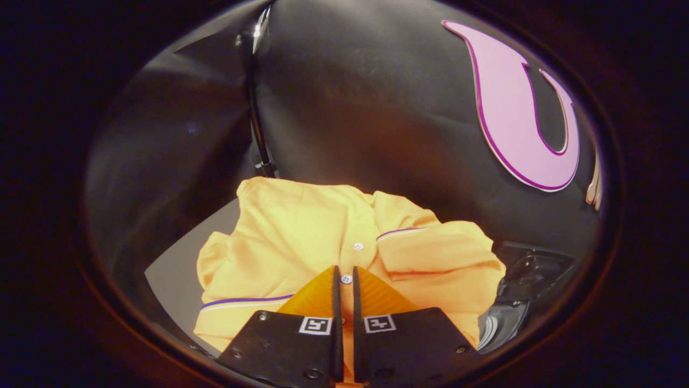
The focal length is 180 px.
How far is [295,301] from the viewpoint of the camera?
0.275 ft

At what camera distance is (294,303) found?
82 millimetres

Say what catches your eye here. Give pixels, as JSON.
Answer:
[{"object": "black cloth wall", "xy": [366, 97]}, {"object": "orange shirt", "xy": [302, 237]}, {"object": "thin dark pole", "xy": [252, 108]}]
